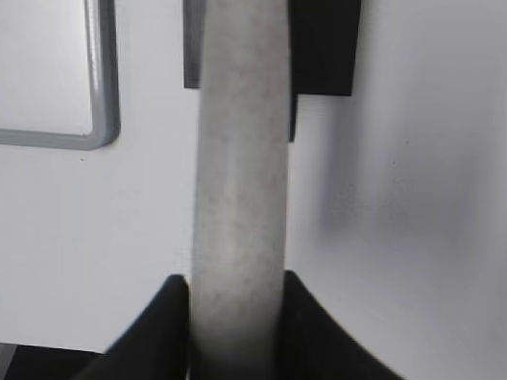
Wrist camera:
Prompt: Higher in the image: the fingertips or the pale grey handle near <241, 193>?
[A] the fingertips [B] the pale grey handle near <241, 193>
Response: [B]

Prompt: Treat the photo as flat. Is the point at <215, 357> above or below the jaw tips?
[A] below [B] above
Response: [A]

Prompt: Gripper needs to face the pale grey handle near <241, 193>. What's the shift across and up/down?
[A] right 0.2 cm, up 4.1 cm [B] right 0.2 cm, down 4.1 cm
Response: [A]

